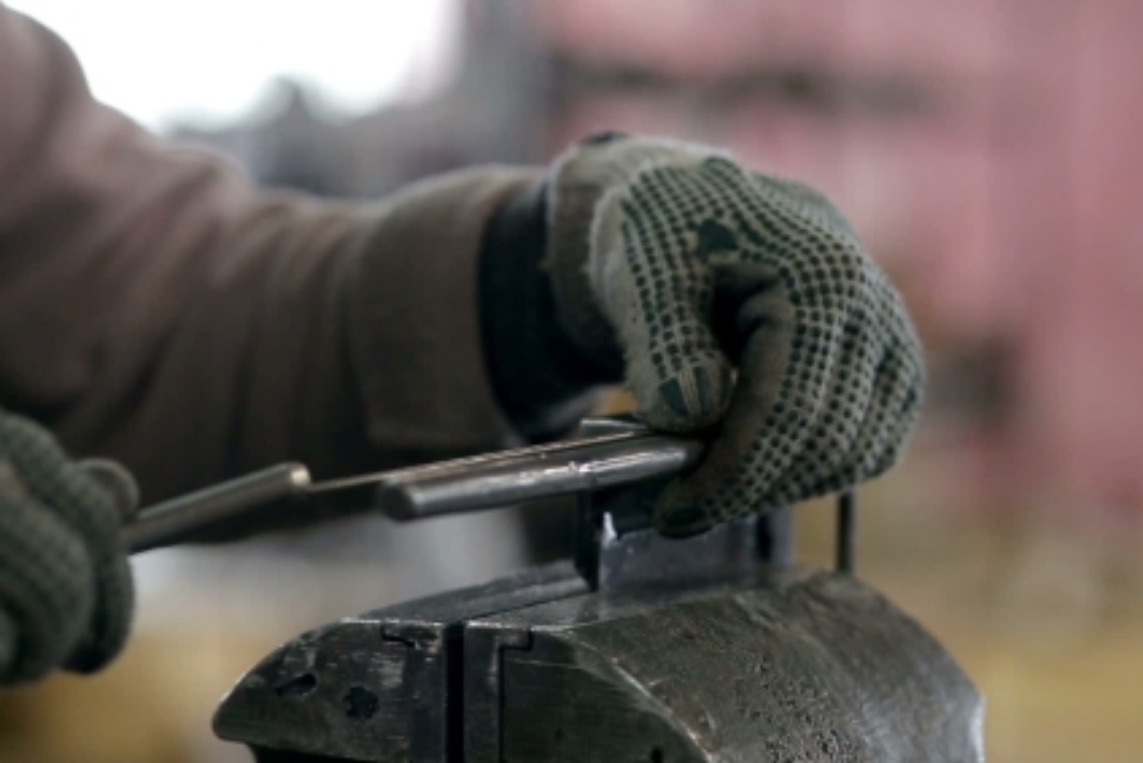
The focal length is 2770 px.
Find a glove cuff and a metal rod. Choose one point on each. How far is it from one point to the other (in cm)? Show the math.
Glove cuff: pixel (532, 324), depth: about 78.0 cm
Metal rod: pixel (537, 475), depth: about 61.4 cm
Difference across the image: about 4.2 cm
Depth difference = 78.0 - 61.4 = 16.6 cm
Total distance = sqrt(difference across the image^2 + depth difference^2) = sqrt(4.2^2 + 16.6^2) = 17.1 cm
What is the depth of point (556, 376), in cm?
78.7
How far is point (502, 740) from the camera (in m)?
0.60
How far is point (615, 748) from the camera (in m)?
0.59
